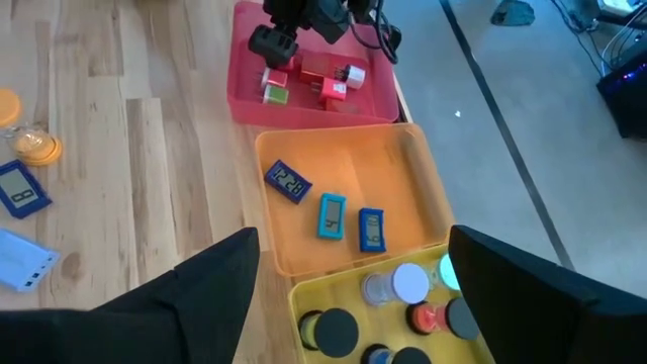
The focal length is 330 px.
Must the end effector translate rightward to align with the orange tray near (367, 163)? Return JSON.
=> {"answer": true}
Where's the yellow tray near (321, 293) relative to you, gripper frame, all three ways? In inches, please. Roughly is fine. Return JSON. Count left and down and forward as positive.
=> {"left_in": 1, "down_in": 9, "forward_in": 10}
From the jaws, how far left or right is the sand timer near (36, 147)? In inches, please. Roughly is fine. Return JSON. Positive means left.
=> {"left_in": 14}
Should the TCP slide left or right to align with the pink tray near (301, 114)? Return JSON.
=> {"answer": "left"}
Forward gap along the gripper's axis between gripper tips and the pink tray near (301, 114)? In inches, please. Roughly is fine. Return JSON.
=> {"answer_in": 15}
